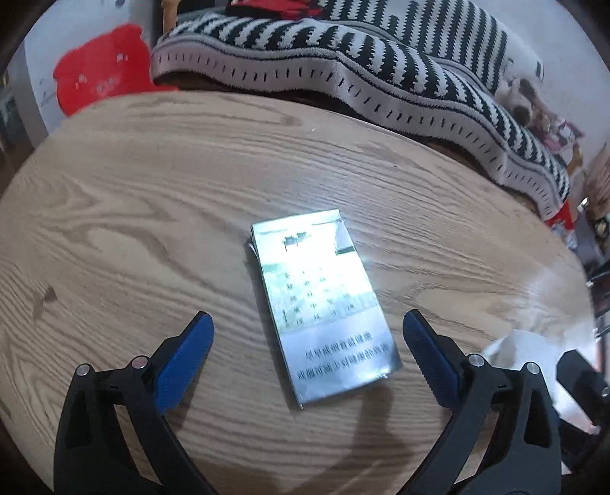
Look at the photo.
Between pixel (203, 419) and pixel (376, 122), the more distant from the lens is pixel (376, 122).
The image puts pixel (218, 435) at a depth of 8.6 cm.
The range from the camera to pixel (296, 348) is 10.6 cm.
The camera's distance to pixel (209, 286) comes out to 12.6 cm.
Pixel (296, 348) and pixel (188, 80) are 78.7 cm apart.
